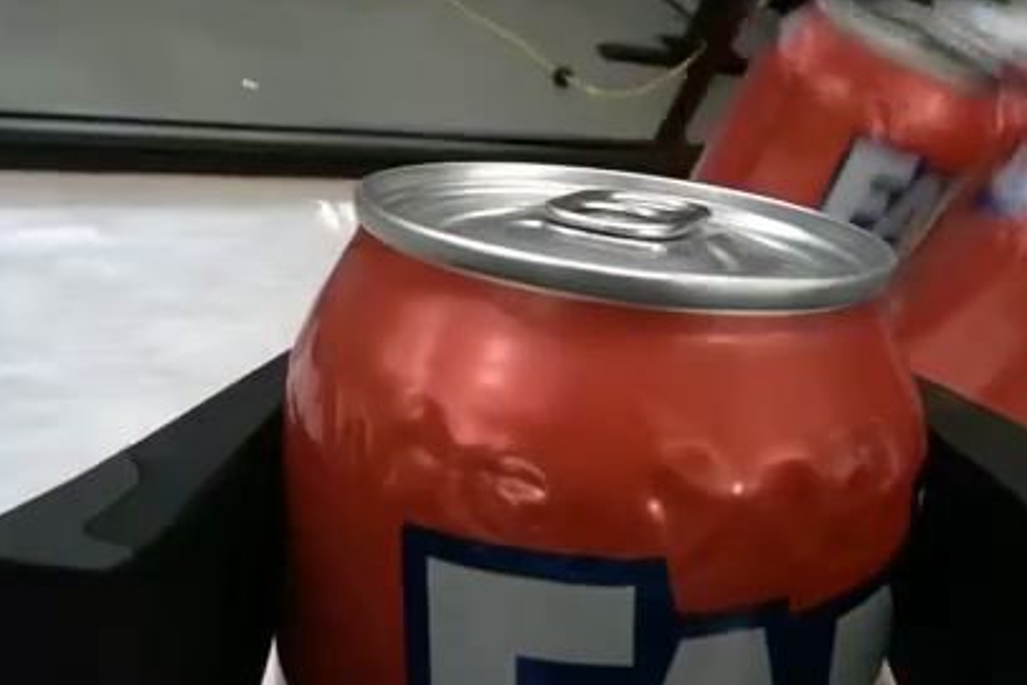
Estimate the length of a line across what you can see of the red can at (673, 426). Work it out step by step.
Actual size: about 5.9 cm
Endpoints: (285, 426), (921, 426)
Size in pixels = 921 - 285 = 636 px
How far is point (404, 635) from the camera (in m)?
0.068
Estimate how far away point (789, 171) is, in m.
0.219
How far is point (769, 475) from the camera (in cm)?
6.3
